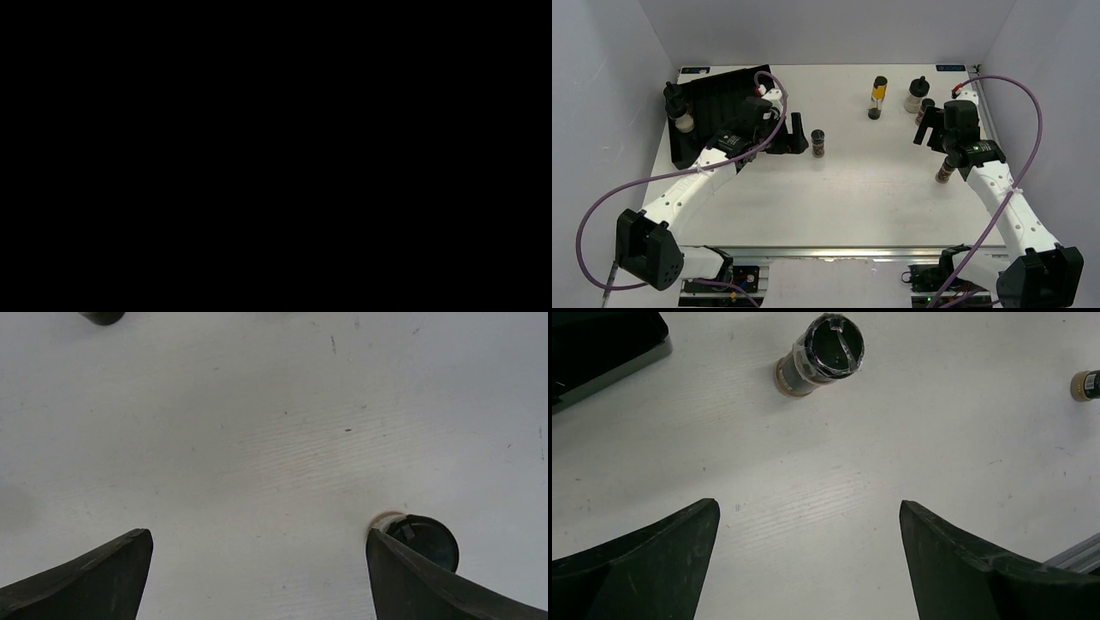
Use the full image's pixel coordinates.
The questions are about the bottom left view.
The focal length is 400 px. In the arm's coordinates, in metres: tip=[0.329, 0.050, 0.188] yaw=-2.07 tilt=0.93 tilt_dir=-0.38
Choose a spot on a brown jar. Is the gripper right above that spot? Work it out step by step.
Brown jar: pixel (423, 543)
Going straight down, the gripper lands at: (300, 525)
Error right in the picture ≈ 0.073 m
Error up in the picture ≈ -0.005 m
Picture right, in the arm's axes = (cos(yaw), sin(yaw)) = (cos(-2.07), sin(-2.07)) = (-0.479, -0.878)
Picture up, in the arm's axes = (-sin(yaw), cos(yaw)) = (0.878, -0.479)
Move = error right × picture right + error up × picture up = 0.073 × (-0.479, -0.878) + (-0.005) × (0.878, -0.479) = (-0.039, -0.062) m
Goal = tip + move = (0.329, 0.050) + (-0.039, -0.062) = (0.290, -0.012) m
Length of the move = √((-0.039)² + (-0.062)²) = 0.073 m
Lined up (within 0.02 m)? 0.073 ≥ 0.02, so no
